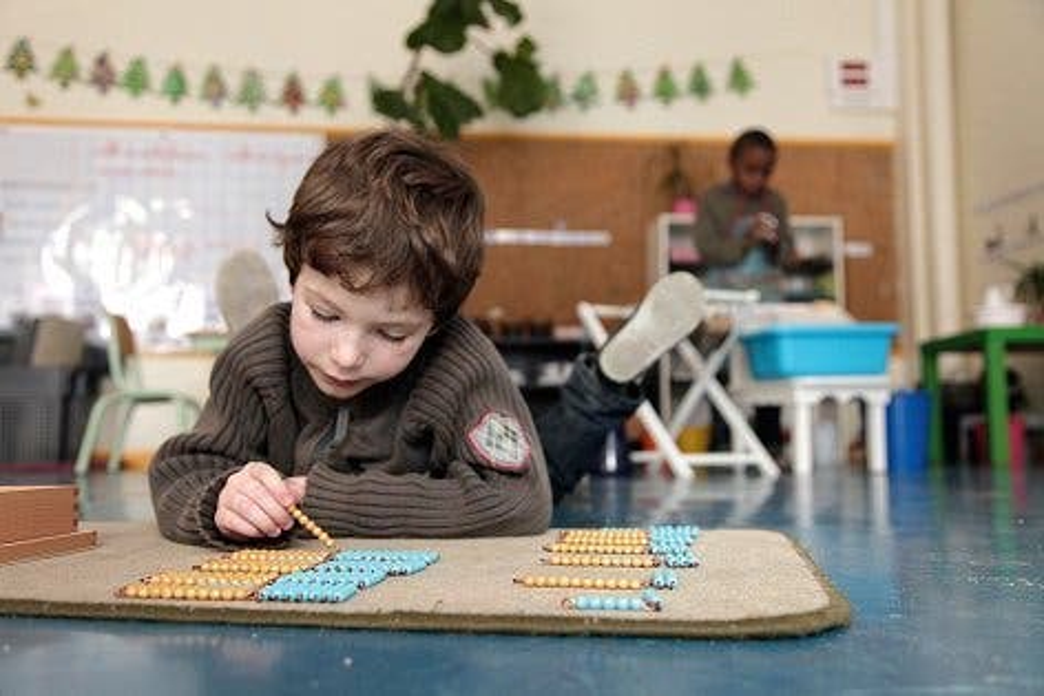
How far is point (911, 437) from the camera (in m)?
3.371
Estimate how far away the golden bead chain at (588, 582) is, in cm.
75.7
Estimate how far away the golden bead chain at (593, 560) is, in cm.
87.3
